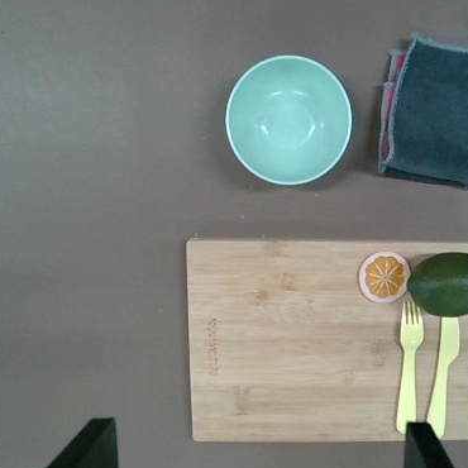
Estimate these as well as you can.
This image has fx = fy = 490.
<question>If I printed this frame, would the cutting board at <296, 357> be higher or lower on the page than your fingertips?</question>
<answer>higher</answer>
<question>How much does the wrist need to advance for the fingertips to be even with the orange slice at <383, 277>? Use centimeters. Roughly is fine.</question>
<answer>approx. 37 centimeters</answer>
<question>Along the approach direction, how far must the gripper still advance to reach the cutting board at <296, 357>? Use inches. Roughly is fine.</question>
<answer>approx. 15 inches</answer>
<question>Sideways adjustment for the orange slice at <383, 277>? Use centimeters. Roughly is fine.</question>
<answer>right: 11 centimeters</answer>
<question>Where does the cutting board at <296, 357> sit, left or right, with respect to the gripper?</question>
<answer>right</answer>
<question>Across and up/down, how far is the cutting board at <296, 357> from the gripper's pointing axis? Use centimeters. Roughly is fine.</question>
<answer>right: 1 centimeter, then down: 10 centimeters</answer>
